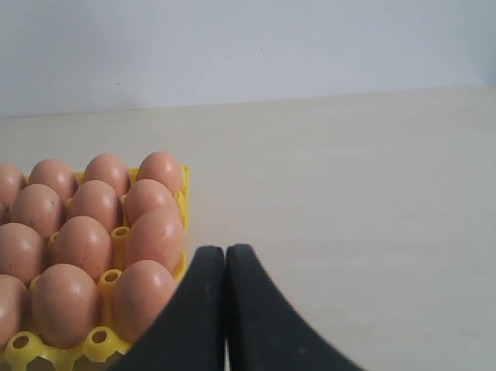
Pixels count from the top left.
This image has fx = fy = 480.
width (the brown egg at (64, 295)) (cm): 4.2
